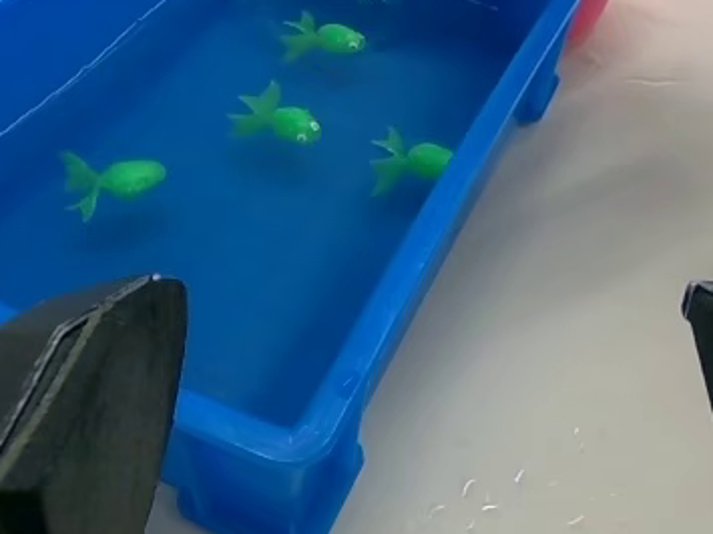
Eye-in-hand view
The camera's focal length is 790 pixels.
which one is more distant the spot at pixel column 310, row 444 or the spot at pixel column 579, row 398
I think the spot at pixel column 579, row 398.
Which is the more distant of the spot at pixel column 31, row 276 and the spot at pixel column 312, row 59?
It's the spot at pixel column 312, row 59.
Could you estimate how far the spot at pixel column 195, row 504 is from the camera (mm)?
Close to 229 millimetres.
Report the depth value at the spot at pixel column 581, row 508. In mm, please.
Approximately 252 millimetres.
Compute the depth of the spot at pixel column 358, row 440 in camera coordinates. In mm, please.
255 millimetres, roughly.
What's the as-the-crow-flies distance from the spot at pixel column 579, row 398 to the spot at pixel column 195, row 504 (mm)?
About 137 millimetres apart.
